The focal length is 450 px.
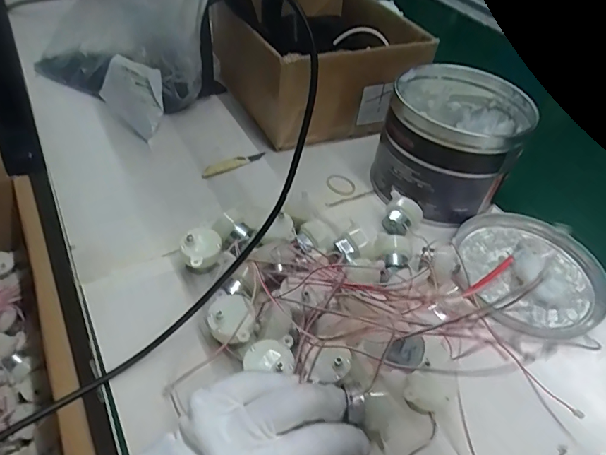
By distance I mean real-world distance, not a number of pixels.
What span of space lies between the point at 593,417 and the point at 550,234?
0.18m

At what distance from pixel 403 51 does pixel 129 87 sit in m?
0.29

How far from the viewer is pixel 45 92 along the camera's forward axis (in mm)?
521

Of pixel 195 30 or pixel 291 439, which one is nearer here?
pixel 291 439

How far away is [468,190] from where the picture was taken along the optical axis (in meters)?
0.40

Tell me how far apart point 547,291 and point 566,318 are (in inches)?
0.96

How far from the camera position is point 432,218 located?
41.7 centimetres

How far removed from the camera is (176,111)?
1.679ft

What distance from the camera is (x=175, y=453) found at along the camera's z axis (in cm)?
22.7

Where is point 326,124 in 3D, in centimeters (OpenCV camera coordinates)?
(2.6, -11.0, 48.1)

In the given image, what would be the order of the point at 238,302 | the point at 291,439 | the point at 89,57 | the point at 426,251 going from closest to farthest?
the point at 291,439, the point at 238,302, the point at 426,251, the point at 89,57

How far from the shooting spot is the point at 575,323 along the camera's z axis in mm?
361

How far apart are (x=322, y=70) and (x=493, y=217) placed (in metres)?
0.22

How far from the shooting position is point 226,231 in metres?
0.36

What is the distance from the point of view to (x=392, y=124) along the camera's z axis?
41.9 cm

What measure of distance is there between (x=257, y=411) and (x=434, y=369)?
0.12 metres

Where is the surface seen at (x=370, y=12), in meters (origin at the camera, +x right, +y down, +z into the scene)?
(0.082, -0.263, 0.550)

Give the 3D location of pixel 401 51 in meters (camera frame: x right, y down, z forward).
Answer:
(0.101, -0.181, 0.463)

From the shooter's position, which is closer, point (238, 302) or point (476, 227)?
point (238, 302)

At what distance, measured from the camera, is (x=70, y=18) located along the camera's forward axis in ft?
1.86

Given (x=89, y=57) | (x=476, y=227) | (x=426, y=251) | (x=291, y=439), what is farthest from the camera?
(x=89, y=57)

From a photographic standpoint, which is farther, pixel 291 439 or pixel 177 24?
pixel 177 24

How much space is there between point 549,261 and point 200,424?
333mm
